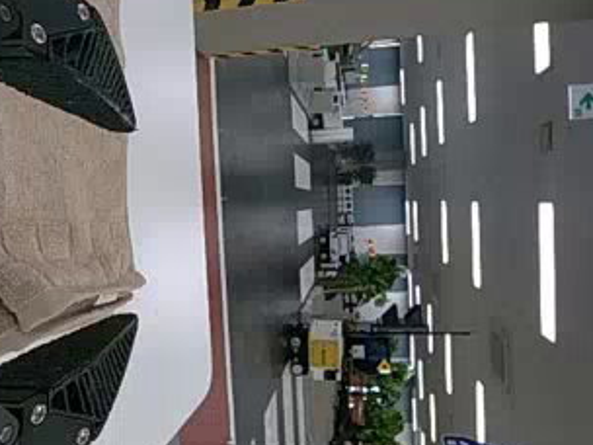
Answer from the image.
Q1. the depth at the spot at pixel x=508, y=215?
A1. about 4.89 m

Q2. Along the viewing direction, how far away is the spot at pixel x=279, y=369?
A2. about 5.02 m

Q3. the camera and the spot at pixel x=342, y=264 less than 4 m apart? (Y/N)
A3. N

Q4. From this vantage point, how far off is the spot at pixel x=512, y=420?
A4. about 4.98 m

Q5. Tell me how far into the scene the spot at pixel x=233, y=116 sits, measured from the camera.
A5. about 3.68 m

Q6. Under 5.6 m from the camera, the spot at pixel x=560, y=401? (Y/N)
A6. Y

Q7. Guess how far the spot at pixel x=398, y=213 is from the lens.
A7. about 10.11 m

